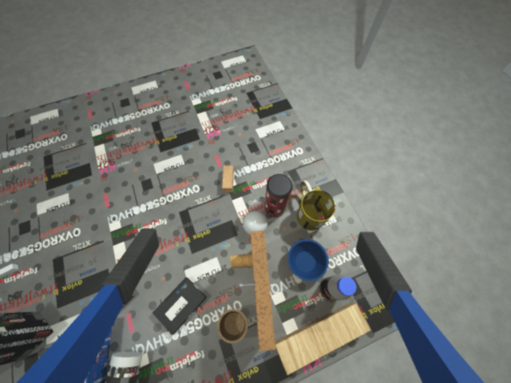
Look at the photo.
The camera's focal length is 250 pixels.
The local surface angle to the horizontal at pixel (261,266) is 0 degrees.
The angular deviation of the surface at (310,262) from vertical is 90 degrees.
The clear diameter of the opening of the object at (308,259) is 7.8 centimetres.
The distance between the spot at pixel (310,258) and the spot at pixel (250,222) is 16.0 centimetres.
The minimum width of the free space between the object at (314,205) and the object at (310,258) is 2.9 centimetres.
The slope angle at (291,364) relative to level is 0 degrees.
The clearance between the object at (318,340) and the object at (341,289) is 1.8 centimetres.
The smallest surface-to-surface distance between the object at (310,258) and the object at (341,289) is 0.9 centimetres.
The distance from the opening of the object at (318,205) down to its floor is 8.1 centimetres.
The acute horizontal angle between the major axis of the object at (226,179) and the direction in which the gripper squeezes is 89 degrees.
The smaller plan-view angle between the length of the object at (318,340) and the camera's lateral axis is 24 degrees.
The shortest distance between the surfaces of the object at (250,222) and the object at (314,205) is 7.4 centimetres.
